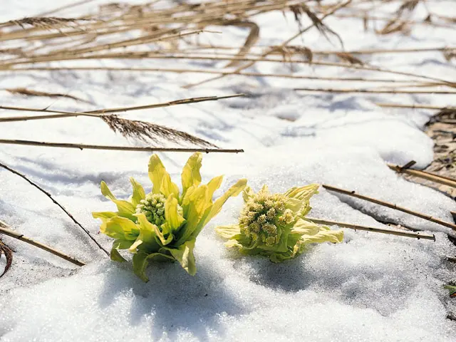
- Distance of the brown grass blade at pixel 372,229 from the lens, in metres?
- approx. 0.576 m
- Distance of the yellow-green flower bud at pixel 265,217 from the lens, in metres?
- approx. 0.541 m
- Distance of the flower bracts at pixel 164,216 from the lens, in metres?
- approx. 0.526 m
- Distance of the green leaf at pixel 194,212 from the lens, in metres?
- approx. 0.530 m
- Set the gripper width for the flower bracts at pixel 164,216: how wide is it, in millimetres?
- approx. 109 mm
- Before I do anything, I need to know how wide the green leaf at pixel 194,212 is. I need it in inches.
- approx. 0.5 in
